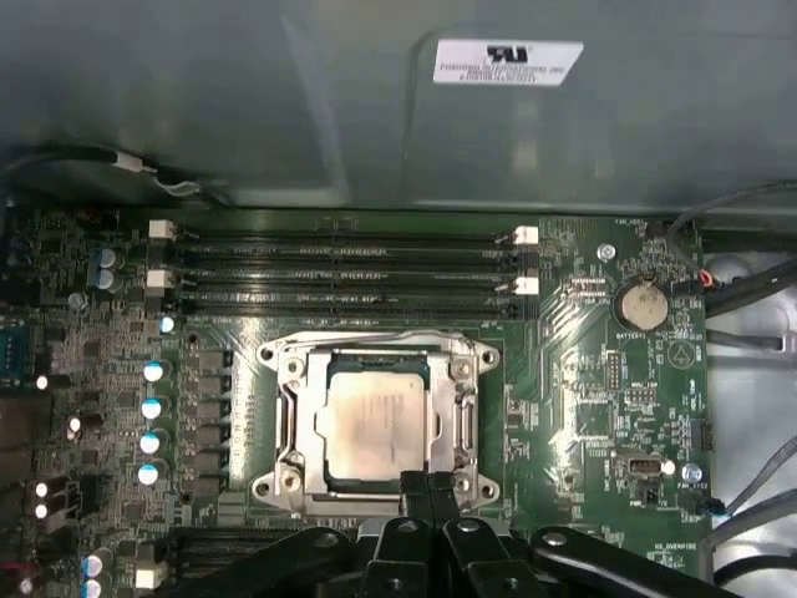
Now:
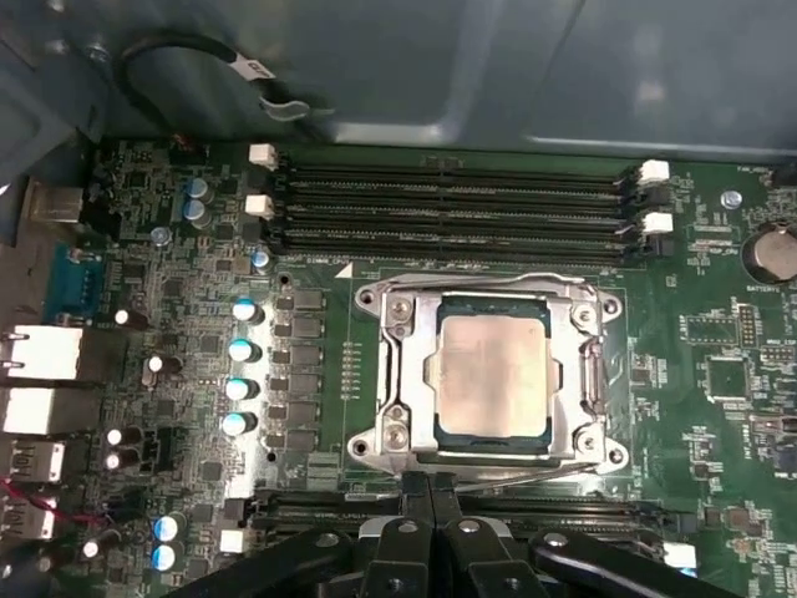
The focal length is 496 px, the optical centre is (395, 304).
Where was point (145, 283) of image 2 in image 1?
[66, 345]
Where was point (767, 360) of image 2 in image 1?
[630, 402]
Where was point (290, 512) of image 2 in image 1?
[203, 547]
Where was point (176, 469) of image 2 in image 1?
[102, 510]
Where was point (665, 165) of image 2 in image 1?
[536, 230]
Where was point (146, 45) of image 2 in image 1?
[26, 161]
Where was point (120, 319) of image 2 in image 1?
[41, 385]
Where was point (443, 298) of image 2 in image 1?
[334, 355]
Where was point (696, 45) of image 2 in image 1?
[531, 150]
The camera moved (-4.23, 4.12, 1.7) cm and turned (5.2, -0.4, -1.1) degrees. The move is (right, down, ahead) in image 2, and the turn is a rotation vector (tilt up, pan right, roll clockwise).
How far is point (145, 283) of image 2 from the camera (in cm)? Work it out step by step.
Match in image 1: (66, 345)
Lens distortion: small
Without the rotation = (66, 345) rotated by (-5.2, 0.4, 1.1) degrees = (66, 384)
Parallax in y = 384 - 283 = 101 px
Pixels from centre = 384 - 304 = 80 px
Depth = (focal length * move down - pixels from centre * move ahead) / parallax = (496 * 4.12 - 80 * 1.7) / 101 = (2043.52 - 136) / 101 = 1907.52 / 101 = 18.9 cm
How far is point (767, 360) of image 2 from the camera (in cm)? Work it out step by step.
Match in image 1: (630, 402)
Lens distortion: small
Without the rotation = (630, 402) rotated by (-5.2, 0.4, 1.1) degrees = (637, 455)
Parallax in x = 637 - 767 = -130 px
Pixels from centre = 637 - 395 = 242 px
Depth = (focal length * move right - pixels from centre * move ahead) / parallax = (496 * (-4.23) - 242 * 1.7) / (-130) = (-2098.08 - 411.4) / (-130) = -2509.48 / (-130) = 19.3 cm
